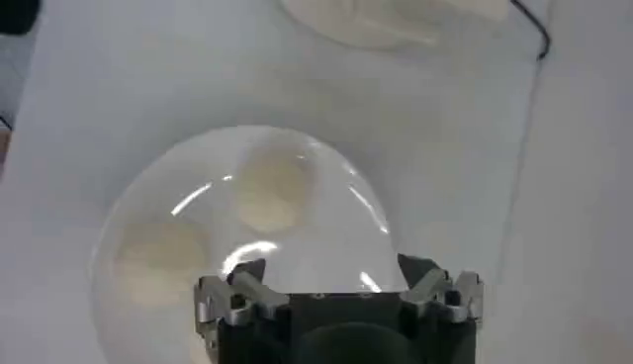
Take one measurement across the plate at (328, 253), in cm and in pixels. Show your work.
Physical size ~ 28.9 cm
Edges: (91, 289), (370, 186)
Size in pixels = sqrt((370 - 91)**2 + (289 - 186)**2) = 297 px
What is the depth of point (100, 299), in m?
0.296
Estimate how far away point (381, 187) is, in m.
0.399
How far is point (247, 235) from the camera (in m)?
0.345
